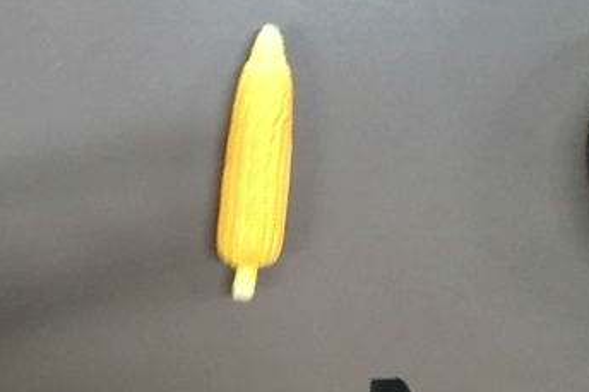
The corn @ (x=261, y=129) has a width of 5 centimetres.
